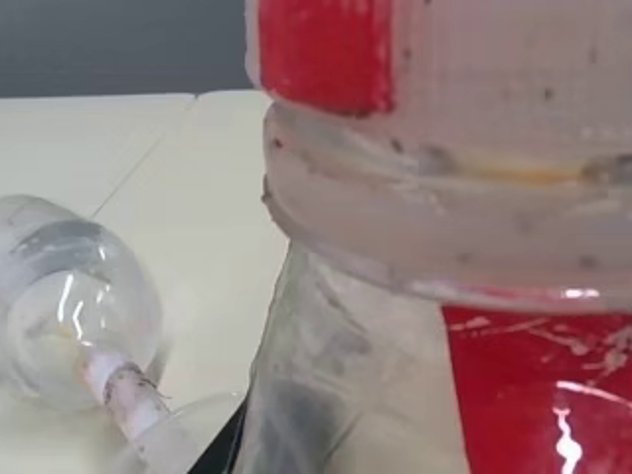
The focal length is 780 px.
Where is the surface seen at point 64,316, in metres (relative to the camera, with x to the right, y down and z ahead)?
(-0.081, 0.026, 0.264)

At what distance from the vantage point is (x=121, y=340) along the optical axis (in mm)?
266

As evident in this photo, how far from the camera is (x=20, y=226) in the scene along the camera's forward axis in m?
0.278

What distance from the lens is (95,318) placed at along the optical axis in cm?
26.6

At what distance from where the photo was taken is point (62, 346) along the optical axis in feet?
0.855

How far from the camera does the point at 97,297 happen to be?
269mm

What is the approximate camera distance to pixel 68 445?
0.277 m

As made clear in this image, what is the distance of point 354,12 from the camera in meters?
0.067

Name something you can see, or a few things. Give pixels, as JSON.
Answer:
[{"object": "wine glass", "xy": [54, 313]}]

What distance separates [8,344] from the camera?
0.264 metres
